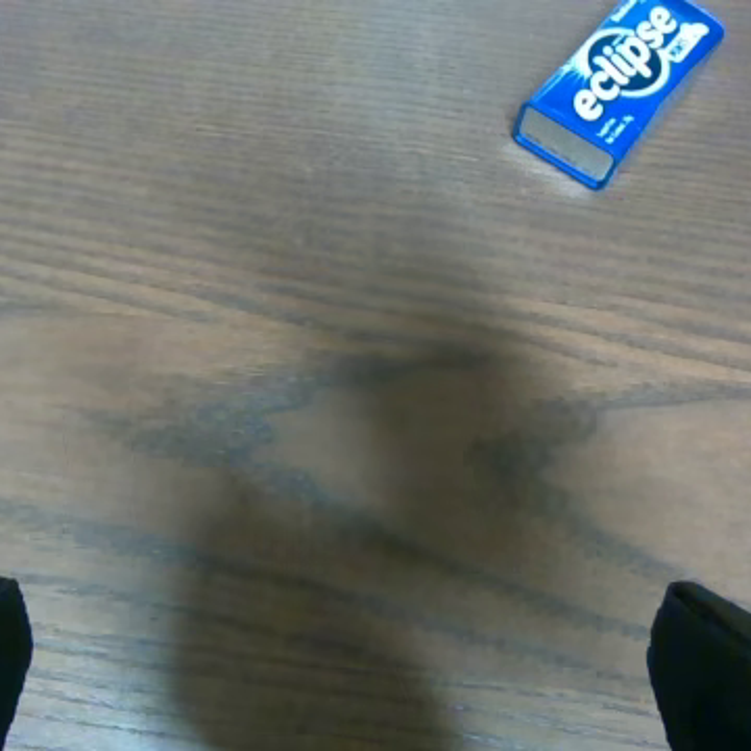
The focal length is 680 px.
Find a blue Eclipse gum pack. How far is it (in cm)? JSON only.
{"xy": [583, 122], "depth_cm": 22.6}
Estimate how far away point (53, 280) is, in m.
0.228
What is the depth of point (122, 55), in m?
0.265
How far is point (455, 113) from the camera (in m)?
0.254
